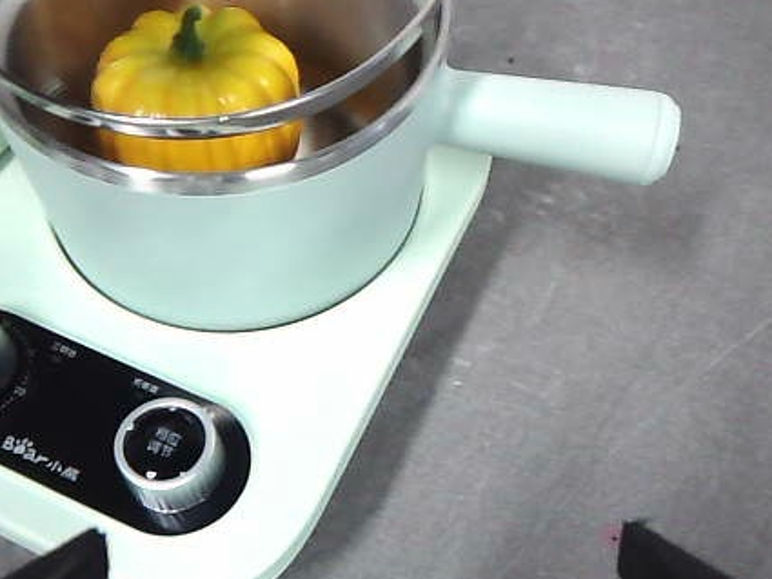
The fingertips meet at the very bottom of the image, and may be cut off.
**How far from the tips of my gripper is the steamer at [240, 233]?**
6.1 in

**Left of the end effector or right of it, where's the yellow-orange pumpkin at [197, 82]?**
Left

**the depth at the yellow-orange pumpkin at [197, 82]?**
11.9 in

